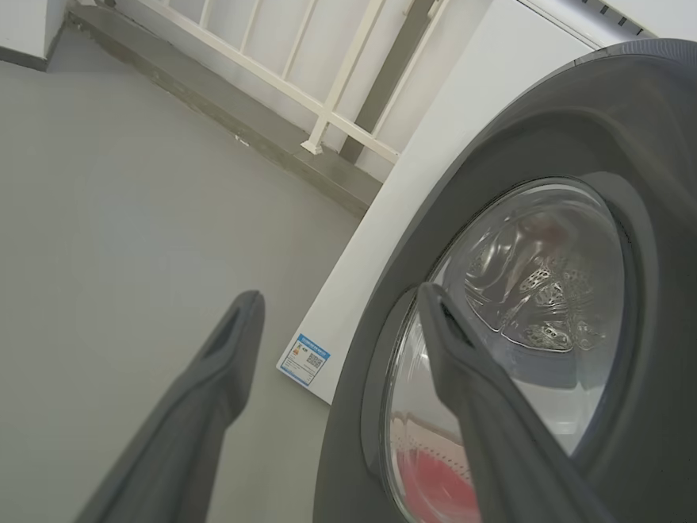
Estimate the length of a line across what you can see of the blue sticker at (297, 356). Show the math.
Actual size: about 6.8 cm
Opposite edges: (286, 348), (319, 371)
Apparent size = sqrt((319 - 286)^2 + (371 - 348)^2) = 40 px
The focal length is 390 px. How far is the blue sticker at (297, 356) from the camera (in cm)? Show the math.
Depth = focal length * actual size / apparent size = 390 * 6.8 / 40 = 66.3 cm
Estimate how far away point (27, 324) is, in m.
0.55
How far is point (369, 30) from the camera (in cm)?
106.9
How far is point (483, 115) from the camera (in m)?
0.42
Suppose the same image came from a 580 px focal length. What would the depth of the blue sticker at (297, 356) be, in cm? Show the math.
Depth = focal length * actual size / apparent size = 580 * 6.8 / 40 = 98.6 cm
